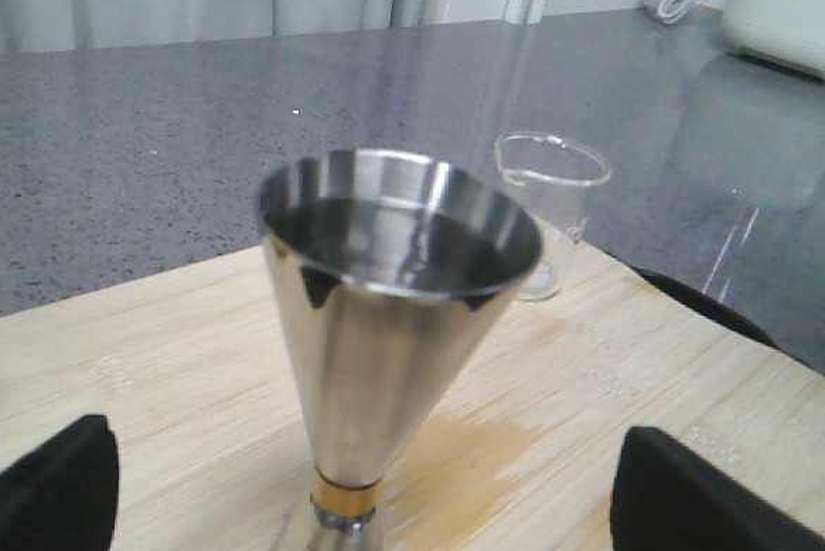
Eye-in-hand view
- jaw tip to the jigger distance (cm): 4
